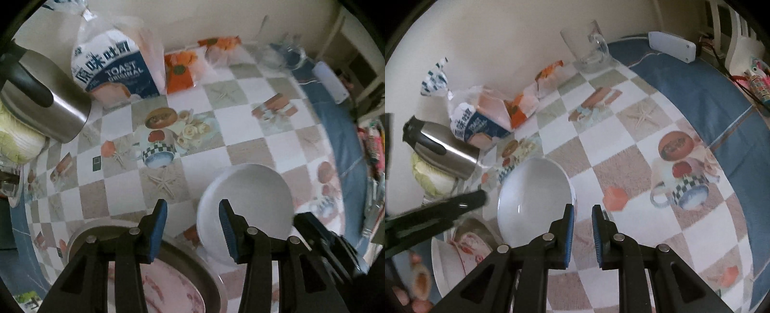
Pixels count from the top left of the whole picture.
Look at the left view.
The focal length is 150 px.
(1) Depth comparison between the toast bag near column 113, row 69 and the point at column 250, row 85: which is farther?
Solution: The point at column 250, row 85 sits farther back.
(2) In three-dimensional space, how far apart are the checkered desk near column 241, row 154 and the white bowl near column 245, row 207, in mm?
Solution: The distance is about 78 mm.
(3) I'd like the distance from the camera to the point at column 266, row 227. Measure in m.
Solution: I'd estimate 0.152 m.
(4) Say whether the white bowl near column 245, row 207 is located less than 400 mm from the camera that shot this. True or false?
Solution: True.
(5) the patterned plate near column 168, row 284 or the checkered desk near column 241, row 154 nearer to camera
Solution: The patterned plate, it seems.
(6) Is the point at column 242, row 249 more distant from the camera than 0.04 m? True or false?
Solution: True.
